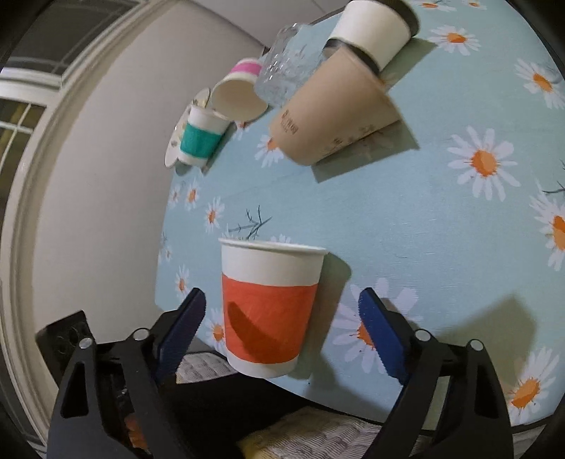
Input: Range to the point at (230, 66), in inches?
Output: 36.9 inches
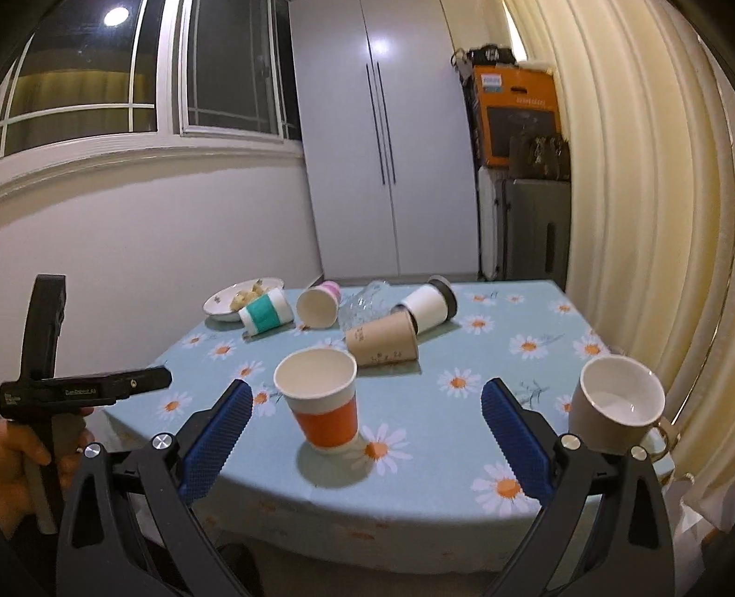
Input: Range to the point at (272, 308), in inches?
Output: 19.4 inches
